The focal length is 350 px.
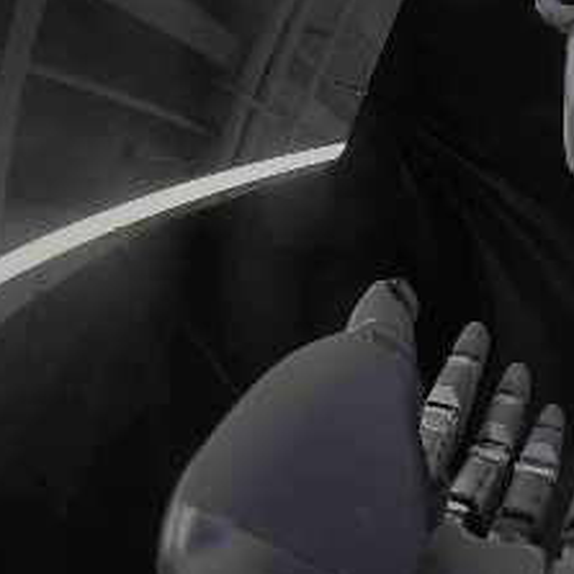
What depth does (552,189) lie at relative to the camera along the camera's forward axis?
99.1cm

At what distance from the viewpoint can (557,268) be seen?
2.889 feet

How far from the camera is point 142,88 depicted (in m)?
2.200

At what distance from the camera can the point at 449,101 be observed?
129.4 cm

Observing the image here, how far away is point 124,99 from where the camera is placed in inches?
84.62

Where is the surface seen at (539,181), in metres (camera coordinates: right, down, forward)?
(0.884, -0.317, 1.027)

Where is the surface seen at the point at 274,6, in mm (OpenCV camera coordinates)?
(-162, -1678, 2379)

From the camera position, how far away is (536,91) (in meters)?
1.025

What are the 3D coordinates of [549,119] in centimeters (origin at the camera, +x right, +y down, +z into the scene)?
(92.6, -50.9, 99.3)

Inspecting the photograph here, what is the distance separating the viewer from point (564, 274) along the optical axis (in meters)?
0.865

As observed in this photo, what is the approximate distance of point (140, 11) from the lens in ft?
6.038

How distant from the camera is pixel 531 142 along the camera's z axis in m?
1.047
